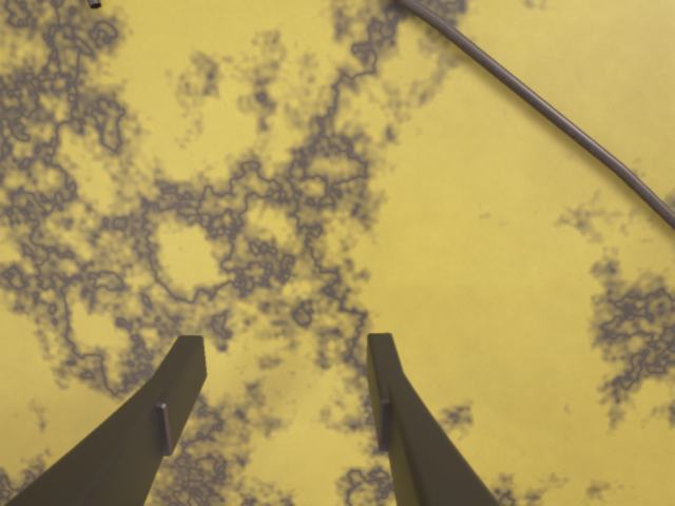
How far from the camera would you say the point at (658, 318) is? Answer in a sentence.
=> The point at (658, 318) sits about 0.133 m away.
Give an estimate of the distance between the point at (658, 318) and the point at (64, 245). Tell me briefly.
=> Somewhere around 0.182 m.
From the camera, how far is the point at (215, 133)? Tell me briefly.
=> Estimated at 0.130 m.
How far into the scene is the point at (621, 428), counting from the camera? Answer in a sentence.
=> The point at (621, 428) sits about 0.141 m away.
